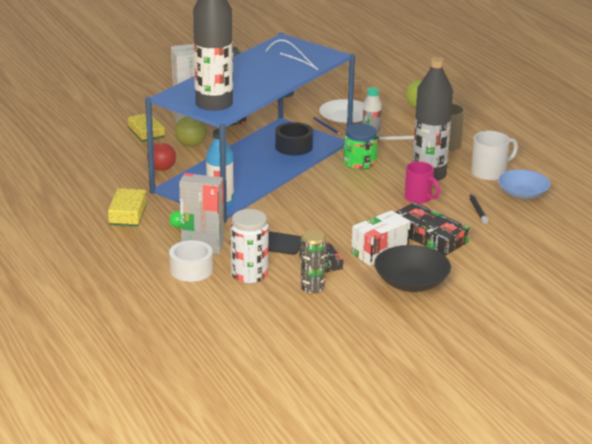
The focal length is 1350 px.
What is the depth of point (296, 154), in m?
3.471
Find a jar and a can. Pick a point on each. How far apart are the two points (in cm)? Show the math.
Jar: at (249, 246), depth ≈ 291.3 cm
Can: at (313, 262), depth ≈ 288.9 cm
Gap across the image ≈ 14.1 cm
Depth gap = 291.3 − 288.9 = 2.4 cm
Total distance = √(gap across the image² + depth gap²) = √(14.1² + 2.4²) = 14.3 cm
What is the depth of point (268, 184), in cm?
333.8
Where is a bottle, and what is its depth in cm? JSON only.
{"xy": [373, 109], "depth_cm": 354.4}
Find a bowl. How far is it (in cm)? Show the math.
Position in the image: (524, 183)
Edge pixels: (499, 184), (549, 184)
Span in pixels = 549 − 499 = 50 px
True span ≈ 12.2 cm
Depth = focal length × true span ÷ span in pixels = 1350 × 12.2 ÷ 50 = 329.4 cm
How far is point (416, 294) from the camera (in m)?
2.939
